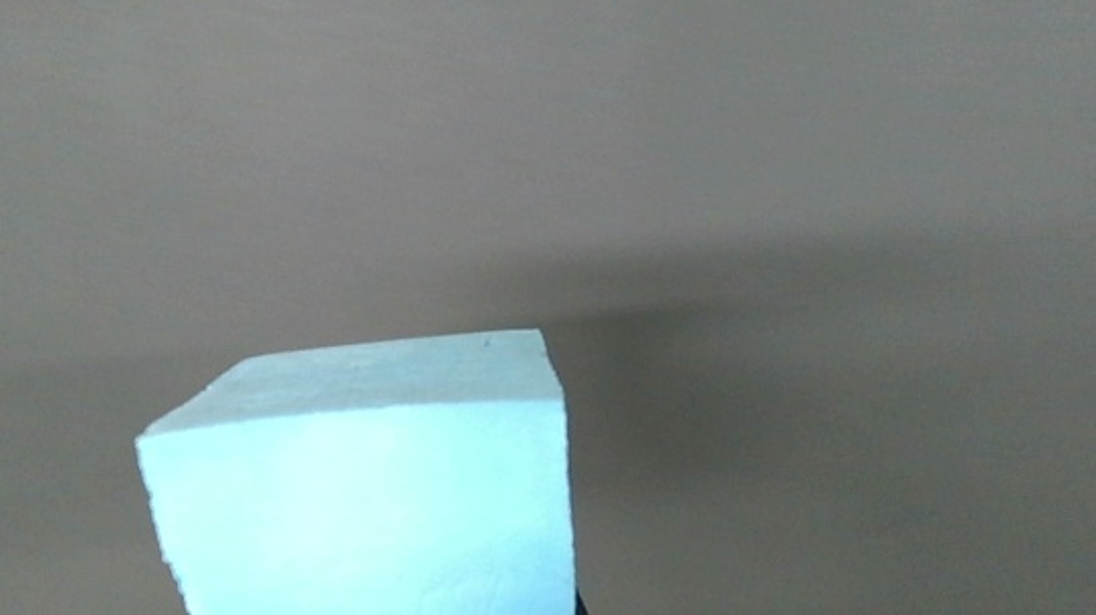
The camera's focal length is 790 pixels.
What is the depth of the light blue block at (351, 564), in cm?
12.0
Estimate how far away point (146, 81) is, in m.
0.328
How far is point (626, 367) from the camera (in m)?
0.349
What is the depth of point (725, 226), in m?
0.332
